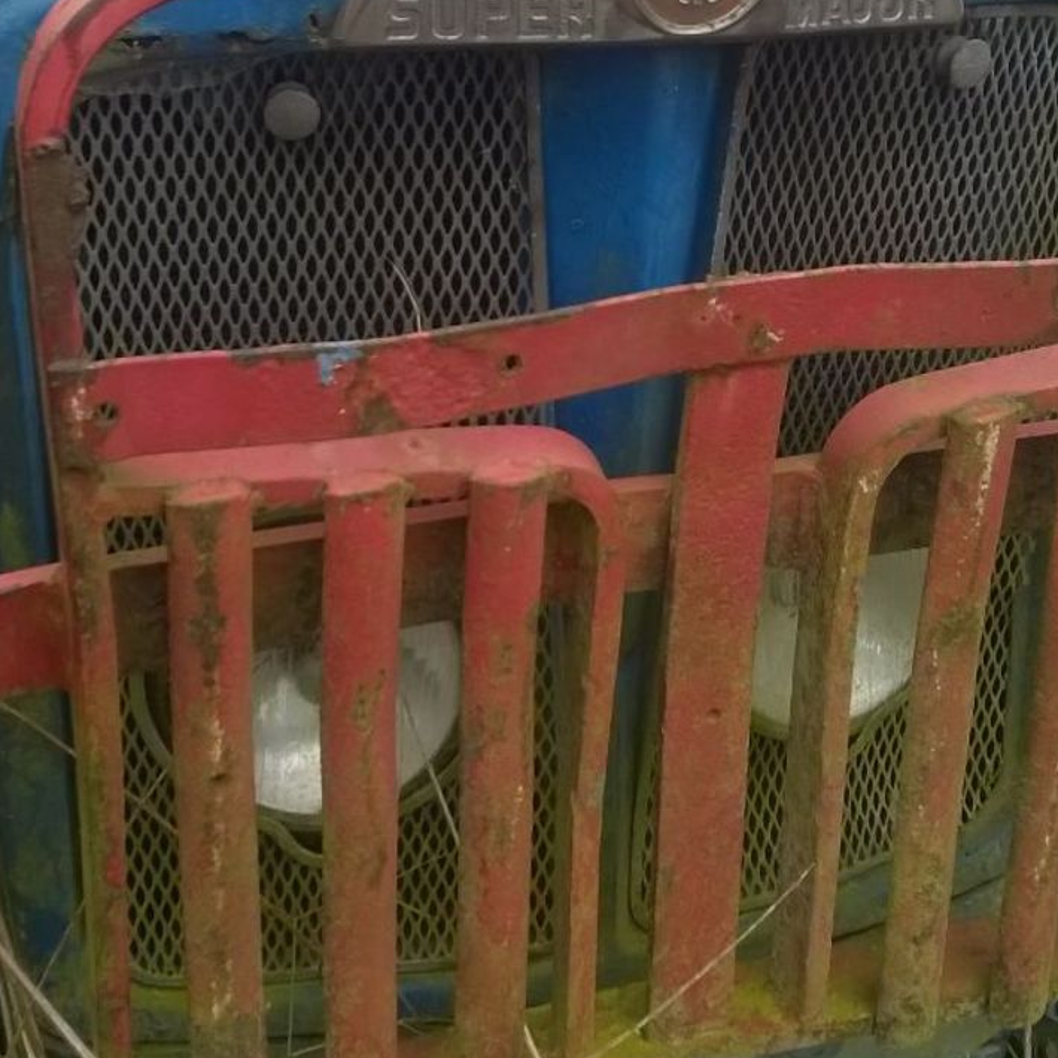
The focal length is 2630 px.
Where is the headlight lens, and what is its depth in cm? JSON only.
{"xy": [309, 707], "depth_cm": 142.7}
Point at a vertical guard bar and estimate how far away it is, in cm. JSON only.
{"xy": [710, 678], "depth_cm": 136.6}
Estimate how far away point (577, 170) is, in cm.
140.4
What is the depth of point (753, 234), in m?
1.46
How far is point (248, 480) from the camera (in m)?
1.25
